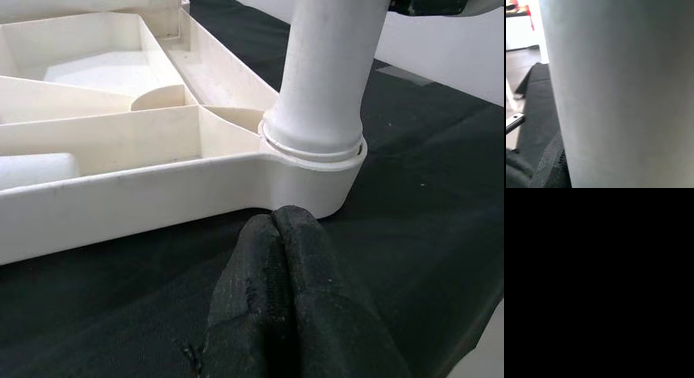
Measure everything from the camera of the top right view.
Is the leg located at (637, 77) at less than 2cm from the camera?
No
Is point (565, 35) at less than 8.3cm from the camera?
Yes
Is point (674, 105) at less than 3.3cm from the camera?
No
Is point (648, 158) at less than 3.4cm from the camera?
No
